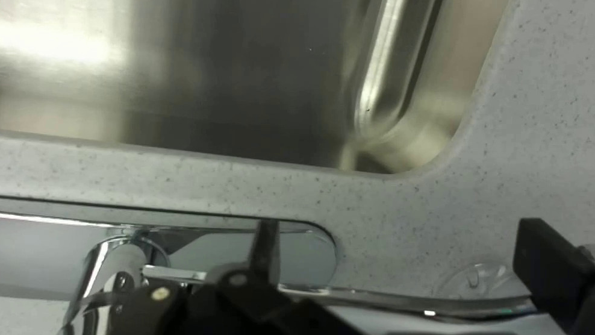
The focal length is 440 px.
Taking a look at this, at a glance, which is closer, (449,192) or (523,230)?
(523,230)

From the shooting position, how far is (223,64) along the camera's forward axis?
38.3 centimetres

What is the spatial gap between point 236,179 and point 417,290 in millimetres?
170

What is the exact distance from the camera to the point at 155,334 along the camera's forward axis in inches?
3.70

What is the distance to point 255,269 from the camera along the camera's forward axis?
0.12 meters

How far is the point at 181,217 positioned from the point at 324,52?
207 mm

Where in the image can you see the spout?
[405,302]

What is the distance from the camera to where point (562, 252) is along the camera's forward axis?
0.419 feet

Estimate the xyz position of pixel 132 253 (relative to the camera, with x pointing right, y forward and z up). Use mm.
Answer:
(-89, 241, -47)

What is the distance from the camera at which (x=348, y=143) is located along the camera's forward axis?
39.0cm

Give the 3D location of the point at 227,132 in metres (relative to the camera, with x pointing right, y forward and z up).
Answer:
(-0.062, 0.396, 0.031)

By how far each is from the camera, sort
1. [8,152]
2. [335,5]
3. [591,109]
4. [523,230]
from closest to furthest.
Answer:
[523,230], [8,152], [591,109], [335,5]

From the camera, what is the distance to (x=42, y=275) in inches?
9.81

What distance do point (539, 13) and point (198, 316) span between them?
0.25 m

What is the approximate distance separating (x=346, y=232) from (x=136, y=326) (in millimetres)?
209

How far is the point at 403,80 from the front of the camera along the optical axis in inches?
14.96

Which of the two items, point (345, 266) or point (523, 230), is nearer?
point (523, 230)

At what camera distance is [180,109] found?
387 millimetres
